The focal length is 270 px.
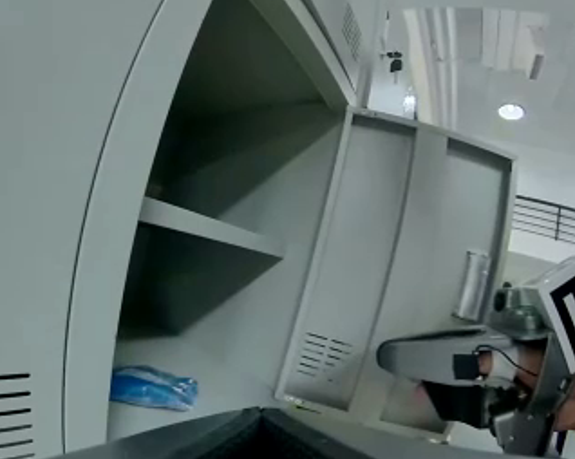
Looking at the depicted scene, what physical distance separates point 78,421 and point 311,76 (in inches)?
16.11

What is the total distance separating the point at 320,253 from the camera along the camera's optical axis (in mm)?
366

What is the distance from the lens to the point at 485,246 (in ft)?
1.135

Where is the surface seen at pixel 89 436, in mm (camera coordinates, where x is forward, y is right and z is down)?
(115, -126, 128)

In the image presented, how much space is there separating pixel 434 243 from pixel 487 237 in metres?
0.082

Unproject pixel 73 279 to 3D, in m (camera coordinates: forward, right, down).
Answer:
(0.114, -0.109, 0.022)

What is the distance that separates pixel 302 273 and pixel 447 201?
0.225 meters

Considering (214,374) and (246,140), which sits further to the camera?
(246,140)

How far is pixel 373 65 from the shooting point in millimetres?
445

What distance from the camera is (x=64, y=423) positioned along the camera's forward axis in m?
0.102

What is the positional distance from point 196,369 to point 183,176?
399 mm

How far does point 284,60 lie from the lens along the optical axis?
0.328 metres

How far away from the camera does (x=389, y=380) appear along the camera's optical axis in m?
0.324

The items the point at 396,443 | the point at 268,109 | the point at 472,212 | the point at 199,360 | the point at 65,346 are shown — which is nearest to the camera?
the point at 396,443

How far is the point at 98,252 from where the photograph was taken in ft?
0.410

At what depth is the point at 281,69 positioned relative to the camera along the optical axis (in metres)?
0.352

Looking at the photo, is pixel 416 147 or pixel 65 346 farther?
pixel 416 147

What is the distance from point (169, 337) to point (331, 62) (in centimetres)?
51.0

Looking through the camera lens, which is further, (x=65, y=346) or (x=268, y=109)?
(x=268, y=109)

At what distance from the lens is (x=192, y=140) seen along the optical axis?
0.576 metres

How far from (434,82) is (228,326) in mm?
5663

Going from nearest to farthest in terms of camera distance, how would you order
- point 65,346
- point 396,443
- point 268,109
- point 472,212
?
point 396,443
point 65,346
point 472,212
point 268,109

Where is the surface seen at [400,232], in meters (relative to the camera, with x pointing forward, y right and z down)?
(0.357, 0.150, 0.001)
